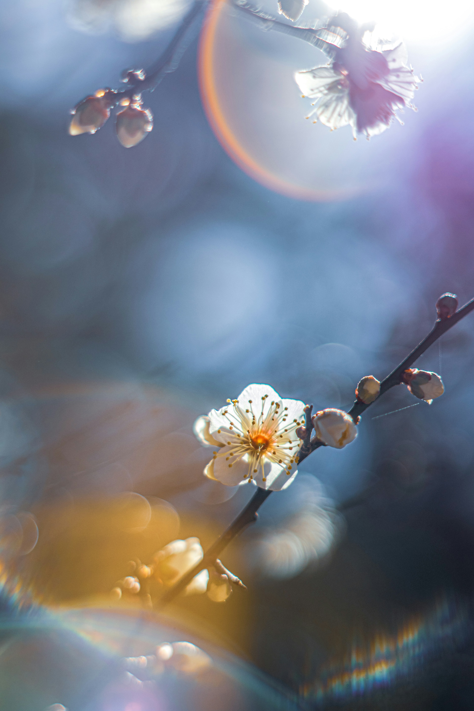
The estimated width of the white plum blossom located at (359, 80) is 2.5 cm.
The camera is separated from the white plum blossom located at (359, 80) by 9.6 cm.
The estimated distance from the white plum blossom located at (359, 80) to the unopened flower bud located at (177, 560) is 10.9 cm.
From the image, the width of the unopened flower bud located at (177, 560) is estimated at 1.1 cm.
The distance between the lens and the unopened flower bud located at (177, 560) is 8.8 cm.
